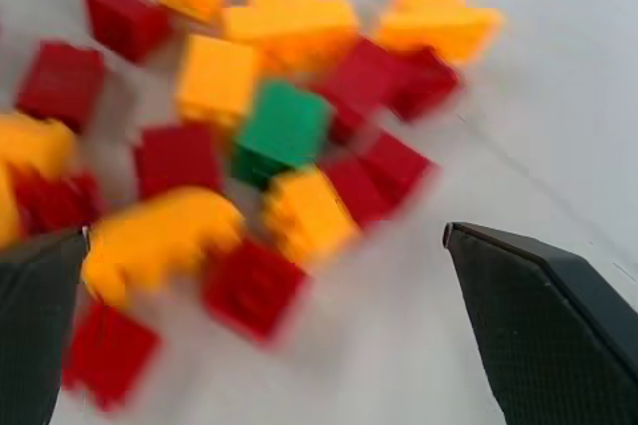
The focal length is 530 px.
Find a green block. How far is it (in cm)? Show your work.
Position in the image: (281, 138)
Edges: (256, 187), (304, 91)
Span in the image = sqrt((304 - 256)^2 + (187 - 91)^2) = 107 px
True span ≈ 4.3 cm
Distance from the camera = focal length * true span / span in the image = 530 * 4.3 / 107 = 21.3 cm
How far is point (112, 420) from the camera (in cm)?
17.5
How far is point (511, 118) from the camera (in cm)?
25.7
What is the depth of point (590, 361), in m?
0.064
